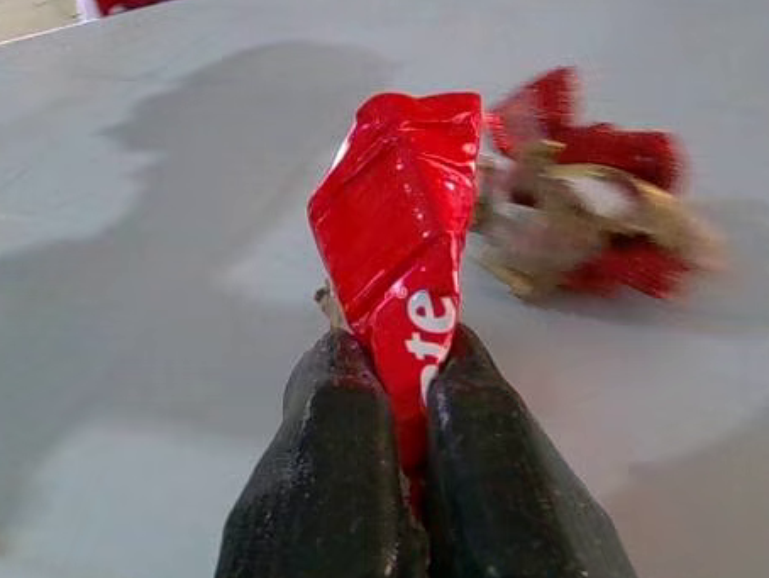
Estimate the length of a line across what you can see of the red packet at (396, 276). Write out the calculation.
True size ≈ 1.8 cm
Edge pixels: (325, 266), (458, 285)
Apparent size = sqrt((458 - 325)^2 + (285 - 266)^2) = 134 px
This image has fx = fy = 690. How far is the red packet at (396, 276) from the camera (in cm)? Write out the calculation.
Distance = focal length * true size / apparent size = 690 * 1.8 / 134 = 9.3 cm
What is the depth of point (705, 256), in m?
0.18
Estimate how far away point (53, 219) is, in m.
0.26
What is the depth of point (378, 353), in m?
0.09
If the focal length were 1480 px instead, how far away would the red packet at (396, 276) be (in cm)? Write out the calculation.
Distance = focal length * true size / apparent size = 1480 * 1.8 / 134 = 19.9 cm
